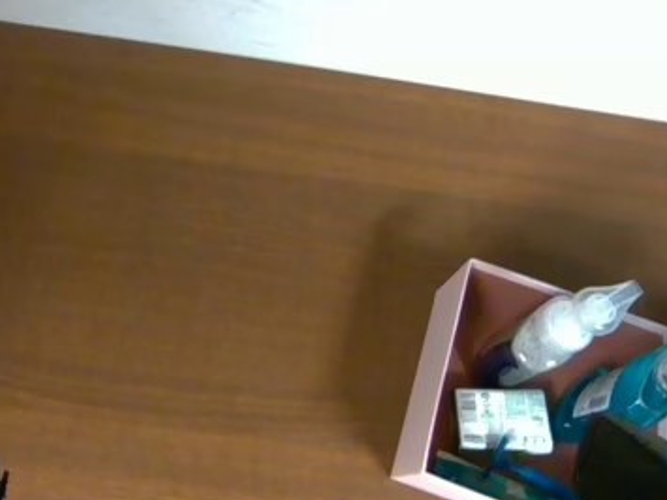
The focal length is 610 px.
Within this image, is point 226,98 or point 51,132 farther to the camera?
point 226,98

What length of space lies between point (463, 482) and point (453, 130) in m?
0.387

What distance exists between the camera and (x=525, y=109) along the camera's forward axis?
0.757 m

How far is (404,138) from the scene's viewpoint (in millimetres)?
710

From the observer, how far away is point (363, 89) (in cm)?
72.9

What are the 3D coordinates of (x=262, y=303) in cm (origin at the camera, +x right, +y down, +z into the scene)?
(-7.1, 5.2, 60.1)

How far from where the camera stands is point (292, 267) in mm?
621

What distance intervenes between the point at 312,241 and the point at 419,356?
15.8 cm

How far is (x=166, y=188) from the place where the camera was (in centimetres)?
63.4

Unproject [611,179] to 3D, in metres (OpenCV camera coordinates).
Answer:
(0.326, -0.084, 0.735)

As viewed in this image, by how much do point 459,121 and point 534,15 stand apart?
142mm

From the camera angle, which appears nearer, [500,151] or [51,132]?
[51,132]

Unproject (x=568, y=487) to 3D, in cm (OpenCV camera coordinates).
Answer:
(21.1, 21.4, 56.7)

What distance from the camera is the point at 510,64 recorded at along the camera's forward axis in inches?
28.01

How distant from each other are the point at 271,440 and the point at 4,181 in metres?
0.377

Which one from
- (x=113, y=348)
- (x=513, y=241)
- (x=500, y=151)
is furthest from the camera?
(x=500, y=151)

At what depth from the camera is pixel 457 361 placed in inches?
23.89

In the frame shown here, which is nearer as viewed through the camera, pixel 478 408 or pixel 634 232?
pixel 478 408

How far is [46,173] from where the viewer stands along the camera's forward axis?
24.34 inches

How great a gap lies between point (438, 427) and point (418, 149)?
30.9 cm

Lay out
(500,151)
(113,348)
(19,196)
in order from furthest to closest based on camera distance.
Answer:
(500,151) > (19,196) > (113,348)

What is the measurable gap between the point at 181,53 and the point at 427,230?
354 millimetres

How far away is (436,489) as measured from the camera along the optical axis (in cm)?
51.7
